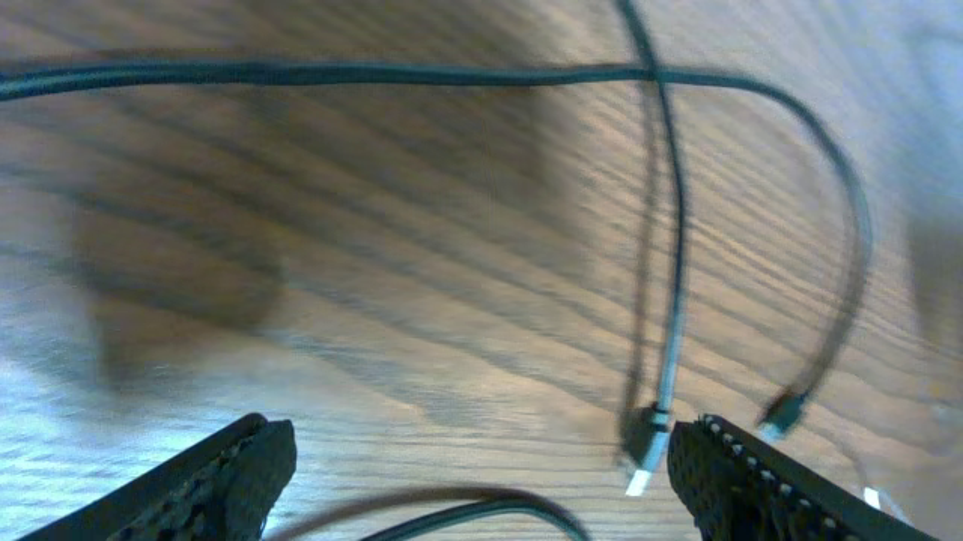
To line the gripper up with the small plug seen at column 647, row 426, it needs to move 0.07 m to the right.
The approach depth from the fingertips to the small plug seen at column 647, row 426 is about 0.08 m.
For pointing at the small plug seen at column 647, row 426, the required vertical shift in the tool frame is down.
